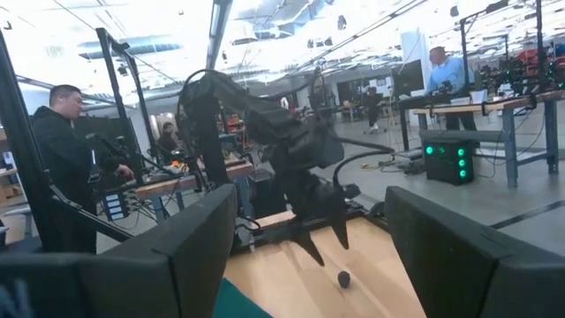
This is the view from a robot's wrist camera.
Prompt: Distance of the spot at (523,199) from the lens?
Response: 94.7 inches

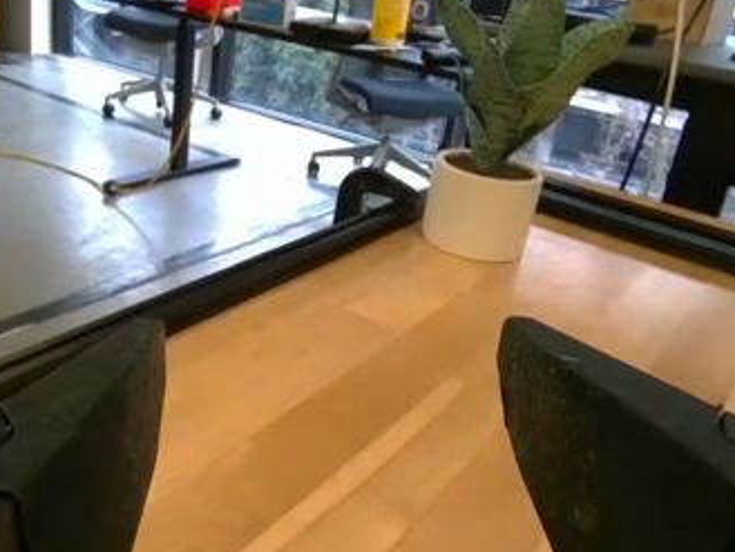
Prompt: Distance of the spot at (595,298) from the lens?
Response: 24.8 inches

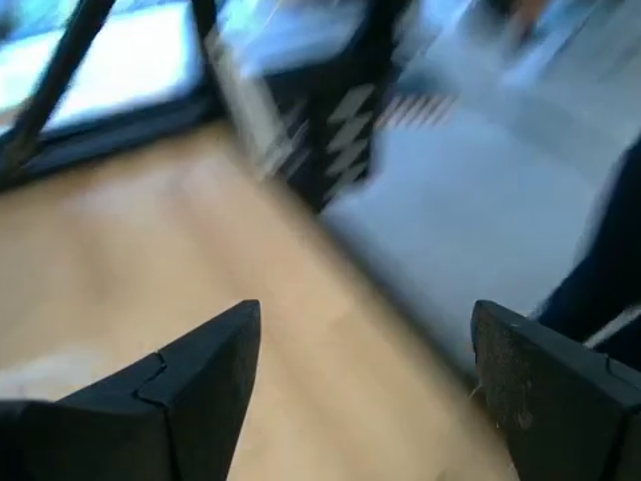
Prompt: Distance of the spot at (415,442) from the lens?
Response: 11.2 inches

